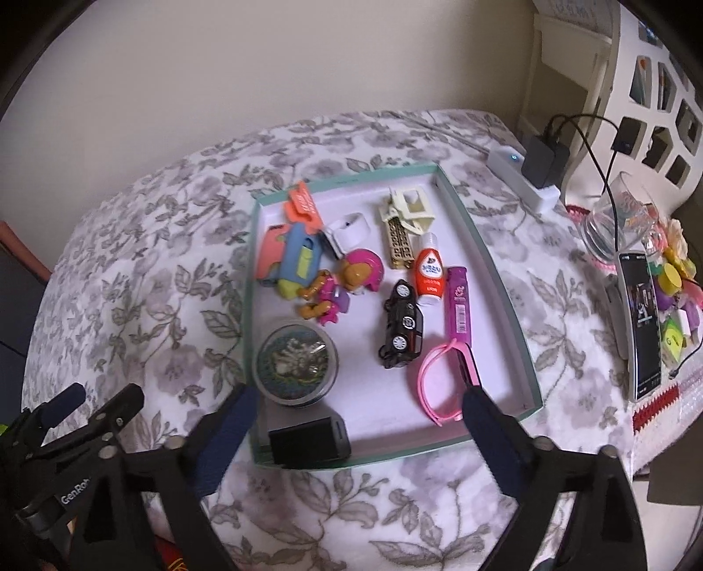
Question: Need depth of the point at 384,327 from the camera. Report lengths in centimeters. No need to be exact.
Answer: About 24 centimeters.

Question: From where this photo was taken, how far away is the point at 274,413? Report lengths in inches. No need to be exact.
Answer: Depth: 8 inches.

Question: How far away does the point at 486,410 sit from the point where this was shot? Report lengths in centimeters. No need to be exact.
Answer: It's about 9 centimeters away.

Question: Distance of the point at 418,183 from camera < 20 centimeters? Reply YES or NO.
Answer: NO.

